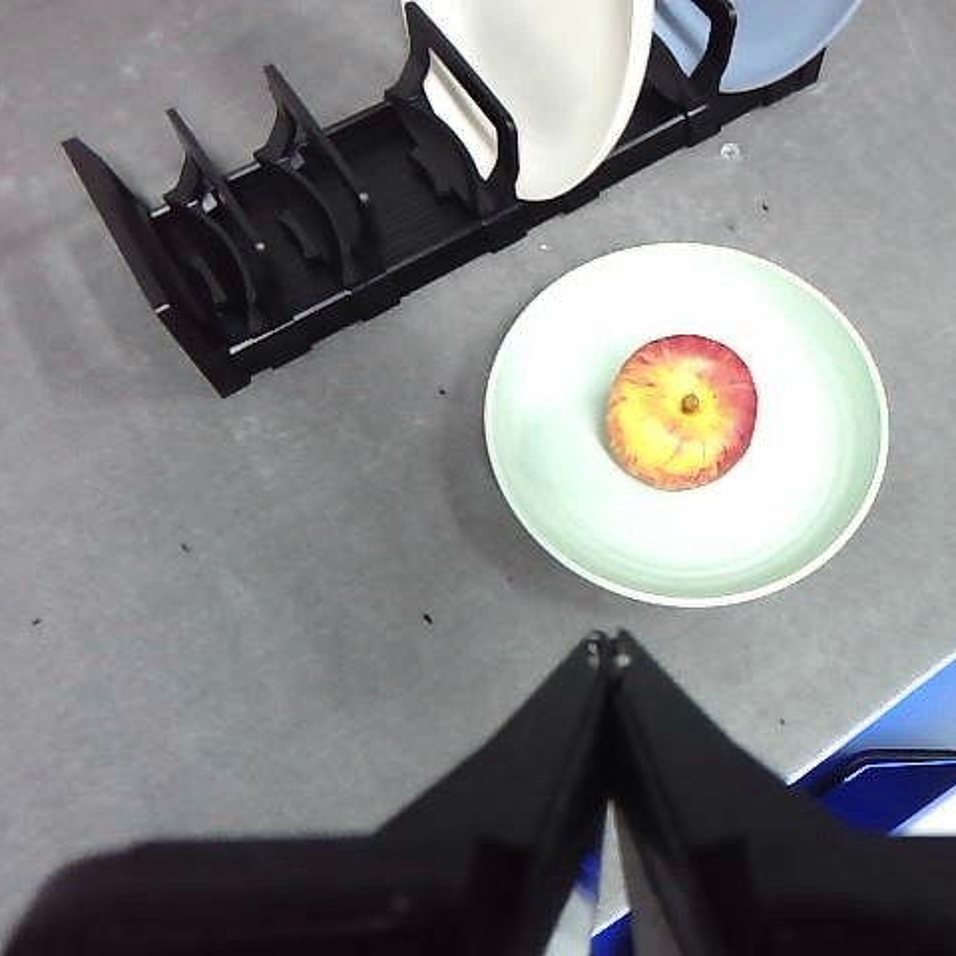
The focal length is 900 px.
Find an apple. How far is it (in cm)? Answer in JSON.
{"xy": [684, 393], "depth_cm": 40.2}
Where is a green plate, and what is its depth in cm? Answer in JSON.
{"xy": [723, 542], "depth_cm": 43.9}
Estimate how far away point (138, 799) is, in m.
0.396
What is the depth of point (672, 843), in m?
0.080
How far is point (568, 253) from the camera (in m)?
0.513
